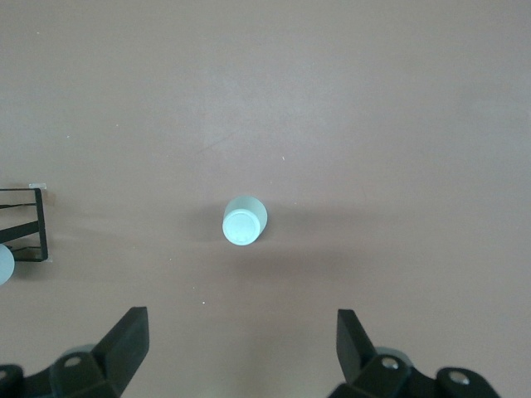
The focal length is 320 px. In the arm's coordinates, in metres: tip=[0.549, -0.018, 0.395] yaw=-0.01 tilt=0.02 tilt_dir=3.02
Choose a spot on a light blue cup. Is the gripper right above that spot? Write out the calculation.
Light blue cup: pixel (246, 213)
Going straight down, the gripper lands at: (264, 210)
Error right in the image ≈ -0.026 m
Error up in the image ≈ 0.006 m
Image right, in the arm's axes = (cos(yaw), sin(yaw)) = (cos(-0.01), sin(-0.01)) = (1.000, -0.010)
Image up, in the arm's axes = (-sin(yaw), cos(yaw)) = (0.010, 1.000)
Move = error right × image right + error up × image up = -0.026 × (1.000, -0.010) + 0.006 × (0.010, 1.000) = (-0.026, 0.006) m
New position = tip + move = (0.549, -0.018) + (-0.026, 0.006) = (0.523, -0.012) m
Distance to move = √((-0.026)² + 0.006²) = 0.027 m
Lined up (within 0.02 m)? 0.027 ≥ 0.02, so no
